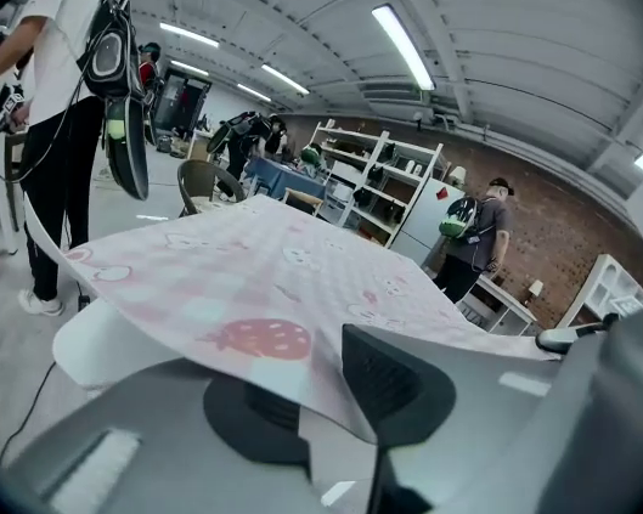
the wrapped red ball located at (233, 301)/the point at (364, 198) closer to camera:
not in this picture
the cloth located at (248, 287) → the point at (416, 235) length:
2.45 m
